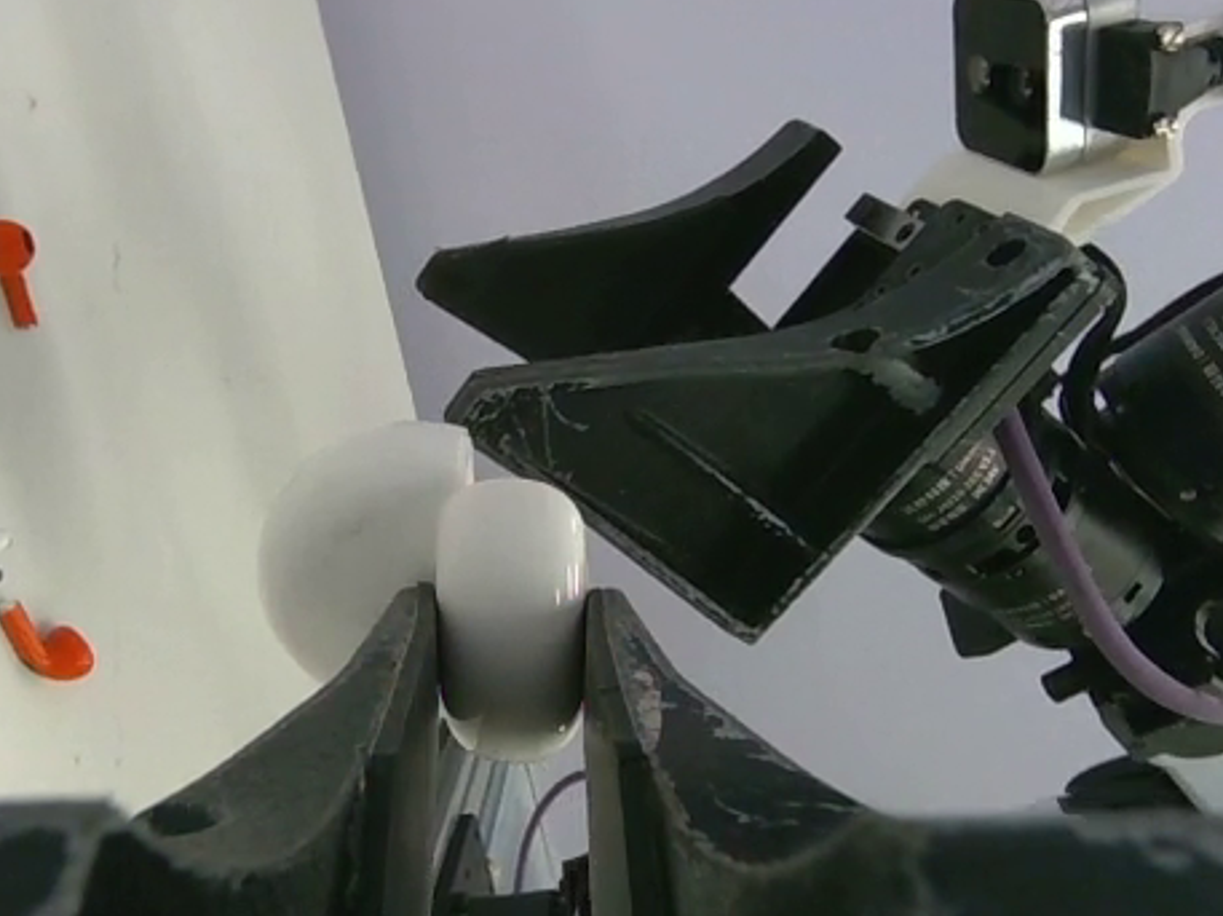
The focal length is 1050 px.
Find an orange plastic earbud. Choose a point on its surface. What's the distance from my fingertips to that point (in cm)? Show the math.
Where the fingertips would meet: pixel (510, 604), depth ~ 14.9 cm
Orange plastic earbud: pixel (57, 652), depth ~ 28.5 cm
Ahead = object depth - fingertip depth = 28.5 - 14.9 = 13.6 cm
Right of the fingertips ~ -12.6 cm
Down from the fingertips ~ 3.1 cm
Total distance = sqrt(ahead**2 + right**2 + down**2) = sqrt(13.6**2 + (-12.6)**2 + 3.1**2) = 18.8 cm
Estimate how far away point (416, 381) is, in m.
0.80
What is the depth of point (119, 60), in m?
0.40
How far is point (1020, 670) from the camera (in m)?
0.80
